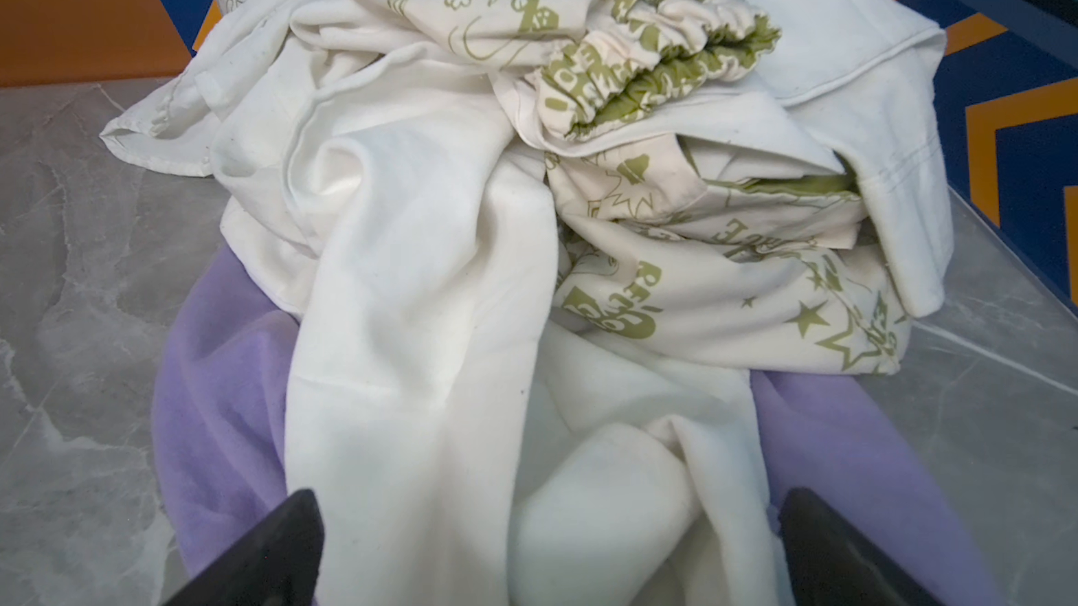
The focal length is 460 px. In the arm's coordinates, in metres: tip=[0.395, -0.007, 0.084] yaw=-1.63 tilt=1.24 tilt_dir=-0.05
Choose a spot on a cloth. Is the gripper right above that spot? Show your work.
Cloth: pixel (834, 447)
Where the gripper would land: (554, 589)
Gap right in the image ≈ 0.088 m
Gap up in the image ≈ 0.028 m
Image right, in the arm's axes = (cos(yaw), sin(yaw)) = (cos(-1.63), sin(-1.63)) = (-0.059, -0.998)
Image up, in the arm's axes = (-sin(yaw), cos(yaw)) = (0.998, -0.059)
Move = gap right × image right + gap up × image up = 0.088 × (-0.059, -0.998) + 0.028 × (0.998, -0.059) = (0.023, -0.089) m
Target = tip + move = (0.395, -0.007) + (0.023, -0.089) = (0.418, -0.096) m
Length of the move = √(0.023² + (-0.089)²) = 0.092 m
Lined up (within 0.02 m)? 0.092 ≥ 0.02, so no
